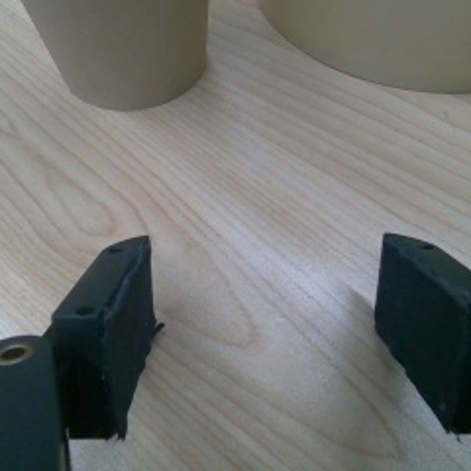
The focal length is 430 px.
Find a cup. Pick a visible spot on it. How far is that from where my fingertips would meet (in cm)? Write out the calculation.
Where the fingertips would meet: pixel (262, 260), depth: about 11.2 cm
Cup: pixel (116, 50), depth: about 12.6 cm
Ahead = object depth - fingertip depth = 12.6 - 11.2 = 1.4 cm
Right of the fingertips: about -4.2 cm
Down from the fingertips: about -6.1 cm
Total distance = sqrt(ahead^2 + right^2 + down^2) = sqrt(1.4^2 + (-4.2)^2 + (-6.1)^2) = 7.5 cm
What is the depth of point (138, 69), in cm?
13.4
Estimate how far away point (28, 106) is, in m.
0.15
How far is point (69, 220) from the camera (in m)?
0.12
